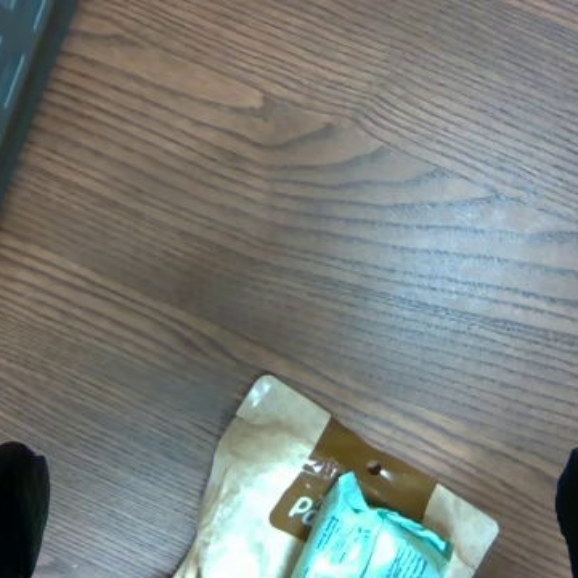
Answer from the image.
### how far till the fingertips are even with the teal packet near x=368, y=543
Around 9.9 cm to go.

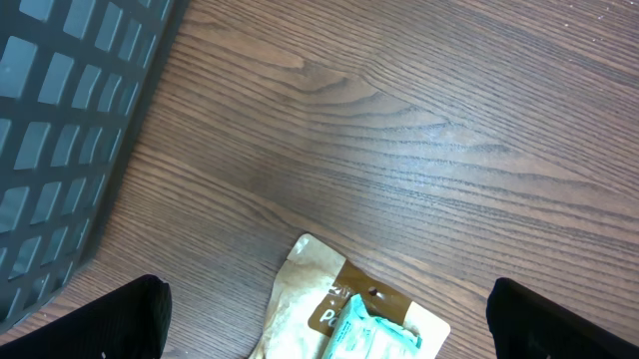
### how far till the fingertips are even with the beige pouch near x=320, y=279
Around 13.1 cm to go.

